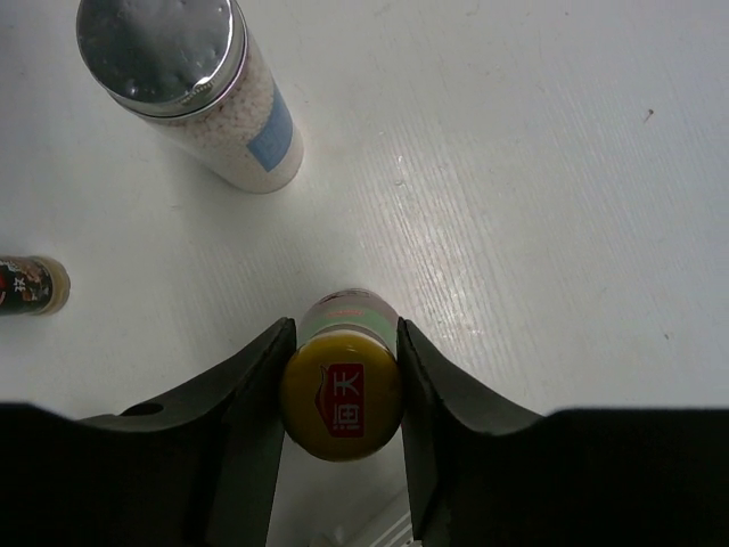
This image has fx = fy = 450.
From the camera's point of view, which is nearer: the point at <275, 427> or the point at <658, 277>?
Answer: the point at <275, 427>
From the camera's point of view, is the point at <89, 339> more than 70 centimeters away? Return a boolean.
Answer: false
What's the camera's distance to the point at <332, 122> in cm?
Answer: about 30.4 centimeters
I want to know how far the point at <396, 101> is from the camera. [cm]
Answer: about 30.4 centimeters
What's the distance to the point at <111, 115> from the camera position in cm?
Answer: about 30.6 centimeters
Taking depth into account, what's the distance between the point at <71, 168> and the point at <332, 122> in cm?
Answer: about 18.3 centimeters
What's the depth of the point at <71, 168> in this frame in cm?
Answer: about 30.5 centimeters
